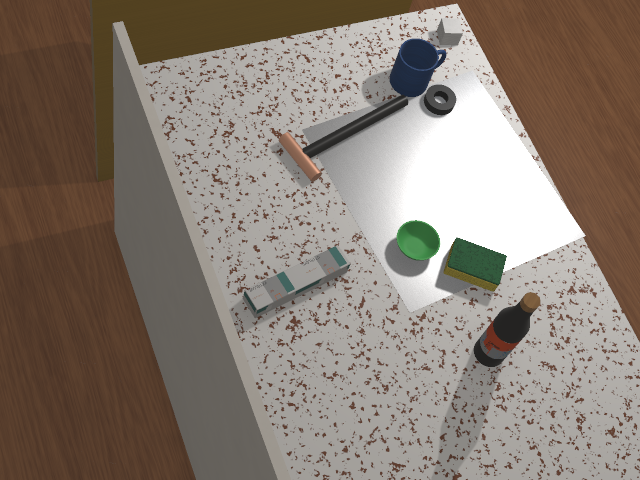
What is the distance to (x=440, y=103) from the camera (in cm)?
215.7

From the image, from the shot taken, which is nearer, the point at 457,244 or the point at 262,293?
the point at 262,293

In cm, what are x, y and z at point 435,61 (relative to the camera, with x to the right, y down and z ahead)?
(24.0, -37.1, 213.4)

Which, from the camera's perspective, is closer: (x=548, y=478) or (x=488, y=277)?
(x=548, y=478)

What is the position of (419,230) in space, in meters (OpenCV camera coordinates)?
(0.194, -0.019, 2.009)

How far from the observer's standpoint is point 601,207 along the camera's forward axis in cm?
300.0

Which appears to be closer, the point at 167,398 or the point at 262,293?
the point at 262,293

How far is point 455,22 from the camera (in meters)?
2.242

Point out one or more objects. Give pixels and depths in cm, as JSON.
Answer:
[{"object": "bowl", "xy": [418, 240], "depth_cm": 200.6}, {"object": "hammer", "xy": [336, 137], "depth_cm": 206.4}]

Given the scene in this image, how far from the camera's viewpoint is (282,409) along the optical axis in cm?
180.0

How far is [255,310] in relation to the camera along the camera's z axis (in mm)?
1850

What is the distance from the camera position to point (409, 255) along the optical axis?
1958mm

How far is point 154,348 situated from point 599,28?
5.951 feet

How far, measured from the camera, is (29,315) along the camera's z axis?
8.353 ft

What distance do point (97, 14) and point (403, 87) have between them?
66.5cm

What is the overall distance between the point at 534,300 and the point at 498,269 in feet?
0.822

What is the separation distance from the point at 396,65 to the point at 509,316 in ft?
2.084

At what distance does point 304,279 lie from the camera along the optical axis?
6.186 ft
